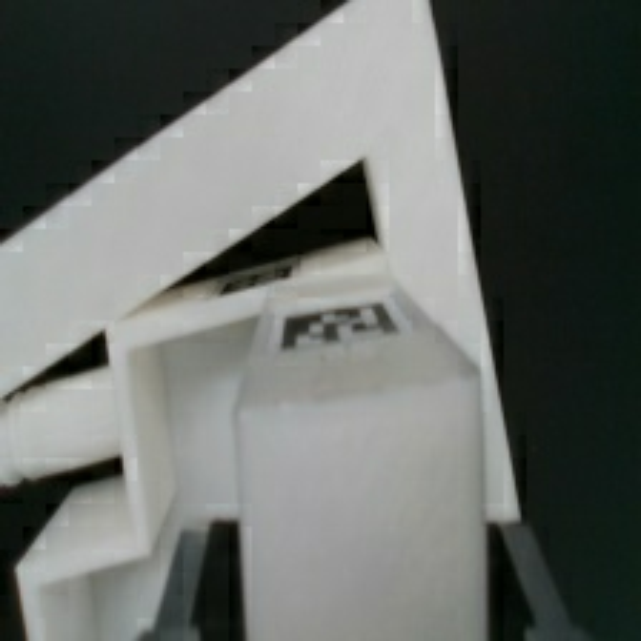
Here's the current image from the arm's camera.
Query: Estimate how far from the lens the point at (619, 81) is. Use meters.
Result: 0.134 m.
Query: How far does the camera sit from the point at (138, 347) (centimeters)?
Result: I'd say 12.8 cm.
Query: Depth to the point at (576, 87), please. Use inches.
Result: 5.3 in.
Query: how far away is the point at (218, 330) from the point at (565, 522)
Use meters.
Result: Looks like 0.118 m.
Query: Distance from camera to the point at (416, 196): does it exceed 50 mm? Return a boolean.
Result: True
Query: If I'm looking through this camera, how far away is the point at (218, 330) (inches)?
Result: It's roughly 5.6 in from the lens.
